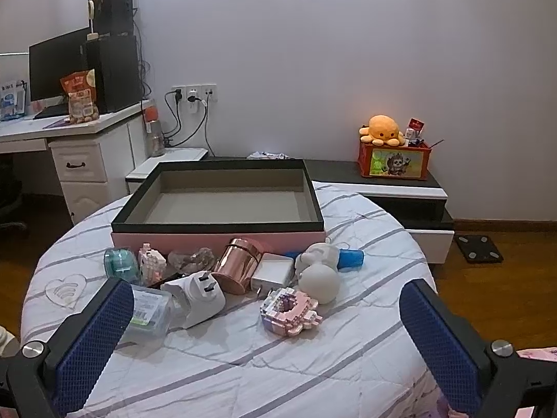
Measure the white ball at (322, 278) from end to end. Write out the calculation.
Actual size ≈ 3.8 cm
Edges: (310, 296), (330, 267)
Size in the image = √((330 - 310)² + (296 - 267)²) = 35 px
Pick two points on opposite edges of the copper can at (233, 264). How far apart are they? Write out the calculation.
Actual size ≈ 4.1 cm
Edges: (219, 259), (253, 271)
Size in the image = √((253 - 219)² + (271 - 259)²) = 36 px
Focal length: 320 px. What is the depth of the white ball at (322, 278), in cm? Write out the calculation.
Distance = focal length × actual size / size in the image = 320 × 3.8 / 35 = 34.7 cm
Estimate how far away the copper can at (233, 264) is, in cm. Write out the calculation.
Distance = focal length × actual size / size in the image = 320 × 4.1 / 36 = 36.4 cm
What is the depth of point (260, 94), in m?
1.565
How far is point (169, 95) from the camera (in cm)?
161.7
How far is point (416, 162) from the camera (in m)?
1.368
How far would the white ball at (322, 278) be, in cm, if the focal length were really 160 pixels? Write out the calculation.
Distance = focal length × actual size / size in the image = 160 × 3.8 / 35 = 17.4 cm
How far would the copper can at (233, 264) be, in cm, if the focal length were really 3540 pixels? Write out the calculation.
Distance = focal length × actual size / size in the image = 3540 × 4.1 / 36 = 403.2 cm
